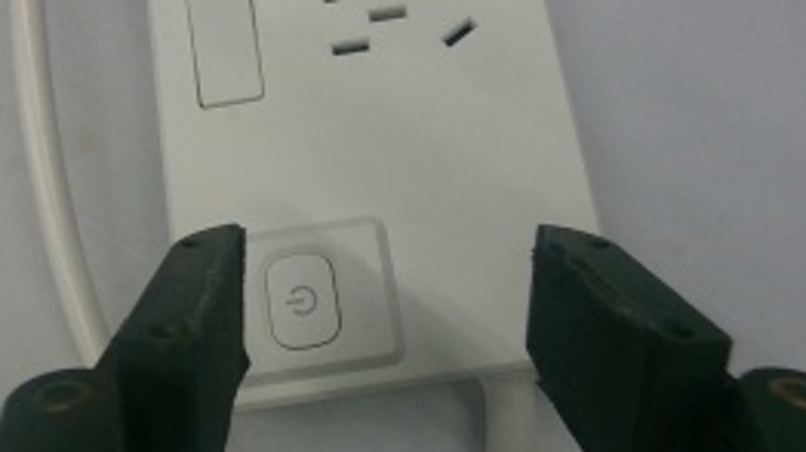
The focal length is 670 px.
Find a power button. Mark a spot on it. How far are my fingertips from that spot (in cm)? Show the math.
Where the fingertips would meet: at (381, 275), depth ≈ 11.2 cm
Power button: at (299, 287), depth ≈ 13.0 cm
Forward = object depth - fingertip depth = 13.0 - 11.2 = 1.8 cm
Right of the fingertips ≈ -1.4 cm
Down from the fingertips ≈ 0.3 cm
Total distance = √(forward² + right² + down²) = √(1.8² + (-1.4)² + 0.3²) = 2.3 cm
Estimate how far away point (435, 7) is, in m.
0.143
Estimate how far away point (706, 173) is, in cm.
15.7
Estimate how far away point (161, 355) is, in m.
0.069
